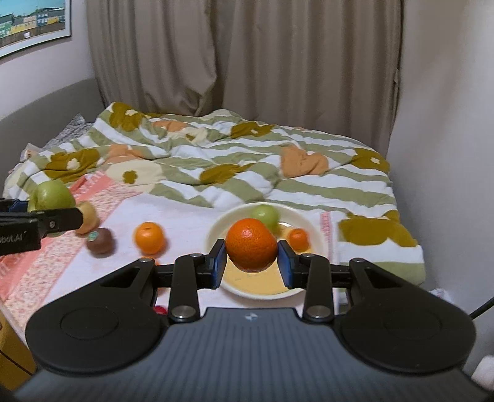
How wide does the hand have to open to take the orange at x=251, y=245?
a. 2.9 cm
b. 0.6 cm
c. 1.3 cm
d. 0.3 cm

a

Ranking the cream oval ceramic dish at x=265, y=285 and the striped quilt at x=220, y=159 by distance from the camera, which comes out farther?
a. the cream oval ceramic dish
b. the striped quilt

b

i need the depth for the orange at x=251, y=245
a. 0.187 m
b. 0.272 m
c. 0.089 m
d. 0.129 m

d

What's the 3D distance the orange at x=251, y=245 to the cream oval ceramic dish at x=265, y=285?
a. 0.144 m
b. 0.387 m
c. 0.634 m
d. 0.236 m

d

